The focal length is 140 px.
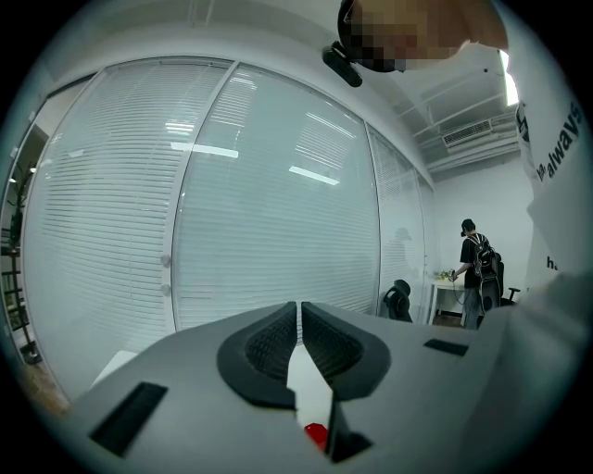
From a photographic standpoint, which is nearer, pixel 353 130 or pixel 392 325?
pixel 392 325

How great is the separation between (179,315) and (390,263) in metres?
1.20

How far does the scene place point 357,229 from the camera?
2.442 ft

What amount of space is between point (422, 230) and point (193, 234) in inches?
79.06

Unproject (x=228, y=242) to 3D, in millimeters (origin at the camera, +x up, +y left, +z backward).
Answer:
(-26, 237, -453)

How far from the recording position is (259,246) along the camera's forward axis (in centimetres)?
50.2

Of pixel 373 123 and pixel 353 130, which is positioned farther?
pixel 373 123

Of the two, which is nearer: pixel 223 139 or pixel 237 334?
pixel 237 334

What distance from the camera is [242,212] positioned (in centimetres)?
48.2

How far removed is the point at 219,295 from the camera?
0.42m

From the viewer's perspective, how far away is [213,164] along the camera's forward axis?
0.44m

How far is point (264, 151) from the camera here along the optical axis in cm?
53.6

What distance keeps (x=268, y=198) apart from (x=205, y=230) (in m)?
0.26

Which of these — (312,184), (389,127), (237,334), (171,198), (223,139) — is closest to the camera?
(237,334)

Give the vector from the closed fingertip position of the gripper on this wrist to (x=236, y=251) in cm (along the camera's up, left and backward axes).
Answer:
(-0.6, 21.8, -35.3)

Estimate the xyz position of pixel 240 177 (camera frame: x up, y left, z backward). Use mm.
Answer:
(217, 214, -486)

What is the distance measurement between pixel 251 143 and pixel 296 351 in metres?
0.90

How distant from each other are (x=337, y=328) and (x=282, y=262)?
476mm

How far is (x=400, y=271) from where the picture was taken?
96.4 centimetres

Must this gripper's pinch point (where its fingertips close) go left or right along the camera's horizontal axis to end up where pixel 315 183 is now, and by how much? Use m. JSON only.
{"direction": "right", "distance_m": 0.080}

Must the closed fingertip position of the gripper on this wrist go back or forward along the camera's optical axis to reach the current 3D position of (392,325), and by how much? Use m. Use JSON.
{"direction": "back", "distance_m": 0.048}

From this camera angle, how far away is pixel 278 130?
0.57 metres

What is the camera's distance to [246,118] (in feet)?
1.66

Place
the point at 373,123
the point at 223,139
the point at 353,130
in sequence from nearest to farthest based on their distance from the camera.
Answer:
the point at 223,139
the point at 353,130
the point at 373,123

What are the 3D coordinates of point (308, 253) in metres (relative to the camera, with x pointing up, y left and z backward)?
(-0.080, -0.047, -0.590)

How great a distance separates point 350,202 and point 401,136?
5.589 feet

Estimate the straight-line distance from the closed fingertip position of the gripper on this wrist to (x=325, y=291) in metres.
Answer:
0.56
